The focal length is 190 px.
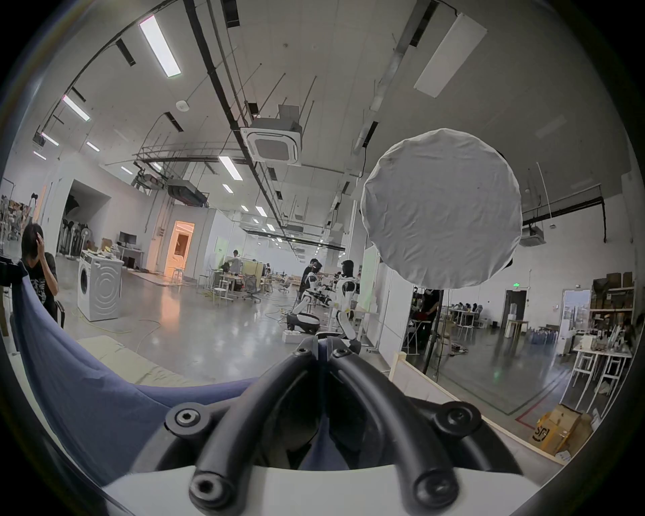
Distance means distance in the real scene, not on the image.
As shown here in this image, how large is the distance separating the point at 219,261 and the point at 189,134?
16.559 feet

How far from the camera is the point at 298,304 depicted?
3953mm

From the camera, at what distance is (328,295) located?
9.107 ft

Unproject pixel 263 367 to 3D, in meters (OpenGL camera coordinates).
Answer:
(-0.751, -1.383, -2.078)

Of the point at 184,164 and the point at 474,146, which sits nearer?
the point at 474,146

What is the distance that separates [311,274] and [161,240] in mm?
6431

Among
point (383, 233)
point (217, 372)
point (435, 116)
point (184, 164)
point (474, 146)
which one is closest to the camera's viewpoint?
point (474, 146)

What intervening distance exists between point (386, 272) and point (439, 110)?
3.959 m

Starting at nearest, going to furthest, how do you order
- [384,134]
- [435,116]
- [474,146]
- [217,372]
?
[474,146] < [217,372] < [435,116] < [384,134]

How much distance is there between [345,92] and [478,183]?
433.9 centimetres

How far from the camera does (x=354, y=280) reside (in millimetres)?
2779

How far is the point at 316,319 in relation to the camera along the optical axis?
392.2 cm

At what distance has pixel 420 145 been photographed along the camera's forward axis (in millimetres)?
651

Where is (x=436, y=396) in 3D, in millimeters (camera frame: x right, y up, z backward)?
(455, -553, -535)

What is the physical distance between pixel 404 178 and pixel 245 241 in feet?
23.824

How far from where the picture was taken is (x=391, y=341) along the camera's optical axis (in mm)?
2691

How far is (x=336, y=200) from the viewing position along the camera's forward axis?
756.0 centimetres

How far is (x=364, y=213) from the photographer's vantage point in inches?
39.37

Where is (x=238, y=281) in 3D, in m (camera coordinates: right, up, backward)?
(-2.831, -0.765, -5.946)

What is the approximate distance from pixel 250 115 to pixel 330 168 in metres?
3.299

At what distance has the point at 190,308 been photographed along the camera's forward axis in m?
3.537

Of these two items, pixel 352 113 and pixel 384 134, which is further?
pixel 384 134
